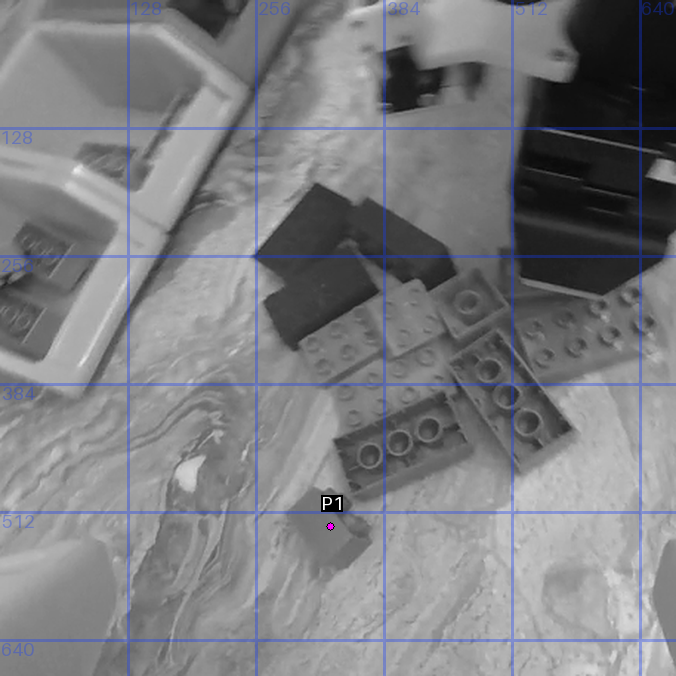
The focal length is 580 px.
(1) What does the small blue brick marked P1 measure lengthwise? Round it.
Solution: 4 centimeters.
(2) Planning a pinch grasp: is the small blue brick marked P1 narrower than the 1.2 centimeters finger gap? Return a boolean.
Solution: False
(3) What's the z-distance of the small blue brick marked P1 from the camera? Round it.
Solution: 27 centimeters.
